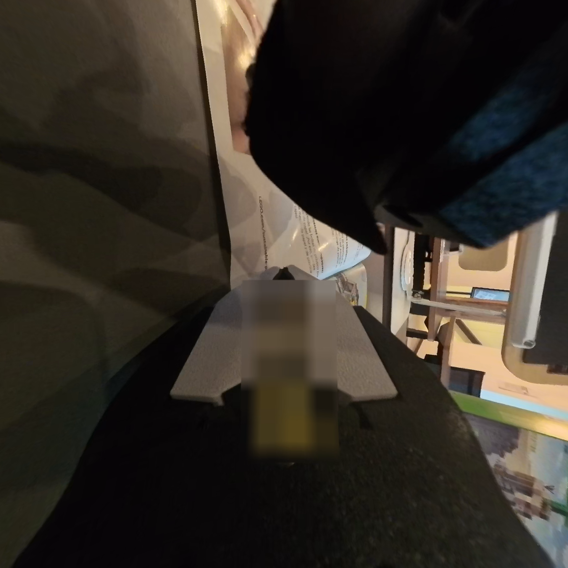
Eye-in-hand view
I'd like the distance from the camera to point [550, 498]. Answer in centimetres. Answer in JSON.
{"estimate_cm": 34.1}
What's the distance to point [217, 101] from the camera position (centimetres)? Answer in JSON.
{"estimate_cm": 10.6}
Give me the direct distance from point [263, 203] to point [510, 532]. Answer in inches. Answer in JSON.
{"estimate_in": 5.4}
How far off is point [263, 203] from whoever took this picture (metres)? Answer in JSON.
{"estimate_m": 0.134}
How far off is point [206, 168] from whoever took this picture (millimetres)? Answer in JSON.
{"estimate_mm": 104}
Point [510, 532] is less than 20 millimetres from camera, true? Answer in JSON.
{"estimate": false}
